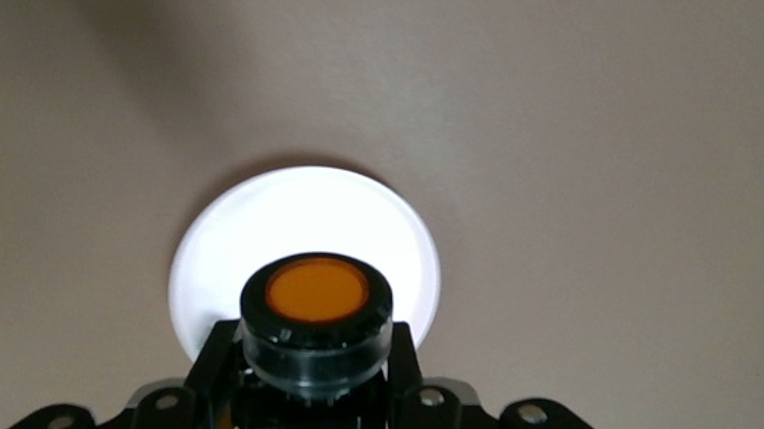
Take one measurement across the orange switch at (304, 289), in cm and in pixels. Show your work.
Physical span ≈ 2.4 cm
Edges: (266, 289), (368, 289)
Span in pixels = 368 − 266 = 102 px
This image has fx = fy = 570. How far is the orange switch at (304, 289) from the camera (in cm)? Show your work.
Distance from the camera = focal length × physical span / span in pixels = 570 × 2.4 / 102 = 13.4 cm
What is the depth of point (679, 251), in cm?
44.9
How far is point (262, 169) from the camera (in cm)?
38.5
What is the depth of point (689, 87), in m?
0.416
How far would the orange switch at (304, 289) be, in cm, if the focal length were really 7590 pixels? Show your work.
Distance from the camera = focal length × physical span / span in pixels = 7590 × 2.4 / 102 = 178.6 cm
